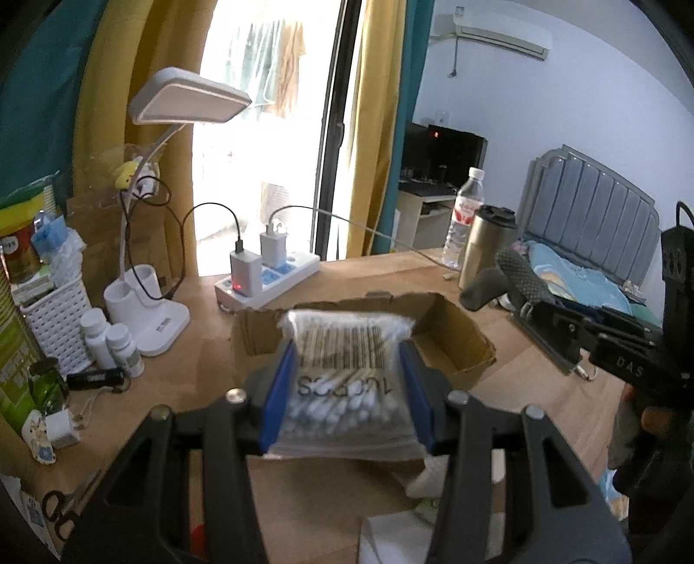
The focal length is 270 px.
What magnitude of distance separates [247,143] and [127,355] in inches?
65.77

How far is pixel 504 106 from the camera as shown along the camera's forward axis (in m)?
1.490

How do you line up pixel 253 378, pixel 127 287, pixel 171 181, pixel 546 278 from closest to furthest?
pixel 253 378, pixel 127 287, pixel 171 181, pixel 546 278

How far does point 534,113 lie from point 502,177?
65.9cm

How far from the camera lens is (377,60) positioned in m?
0.742

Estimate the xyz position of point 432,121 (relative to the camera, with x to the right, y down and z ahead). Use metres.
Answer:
(0.713, -1.304, 1.813)

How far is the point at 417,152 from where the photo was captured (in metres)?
1.642

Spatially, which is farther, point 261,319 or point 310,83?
point 310,83

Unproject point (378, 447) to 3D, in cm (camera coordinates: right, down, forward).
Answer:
(1.4, 7.2, 9.9)

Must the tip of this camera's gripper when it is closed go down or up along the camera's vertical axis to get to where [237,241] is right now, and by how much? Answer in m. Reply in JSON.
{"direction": "up", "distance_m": 0.088}

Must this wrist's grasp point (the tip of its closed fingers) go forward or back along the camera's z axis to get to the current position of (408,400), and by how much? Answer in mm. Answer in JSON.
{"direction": "back", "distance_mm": 35}

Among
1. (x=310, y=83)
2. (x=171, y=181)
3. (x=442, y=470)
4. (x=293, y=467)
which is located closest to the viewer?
(x=442, y=470)

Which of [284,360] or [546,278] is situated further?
[546,278]

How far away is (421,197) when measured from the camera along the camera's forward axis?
126.6 centimetres

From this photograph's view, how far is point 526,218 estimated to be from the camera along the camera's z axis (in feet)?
5.772

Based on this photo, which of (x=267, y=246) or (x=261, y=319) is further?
(x=267, y=246)

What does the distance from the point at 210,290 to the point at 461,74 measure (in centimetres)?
235.6

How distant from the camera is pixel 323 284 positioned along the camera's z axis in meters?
0.461

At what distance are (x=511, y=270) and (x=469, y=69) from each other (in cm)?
231.5

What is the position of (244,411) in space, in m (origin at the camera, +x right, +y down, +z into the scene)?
(-0.030, 0.040, 0.069)

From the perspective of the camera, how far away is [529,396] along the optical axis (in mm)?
272

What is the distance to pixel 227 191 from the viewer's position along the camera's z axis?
1.771 m

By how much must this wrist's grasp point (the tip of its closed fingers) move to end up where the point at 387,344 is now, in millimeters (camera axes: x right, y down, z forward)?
(20, -5, -11)

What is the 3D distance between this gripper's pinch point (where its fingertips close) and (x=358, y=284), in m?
0.345

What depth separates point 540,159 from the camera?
4.956 ft

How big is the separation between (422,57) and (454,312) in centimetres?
174.0

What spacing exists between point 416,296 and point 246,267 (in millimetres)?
225
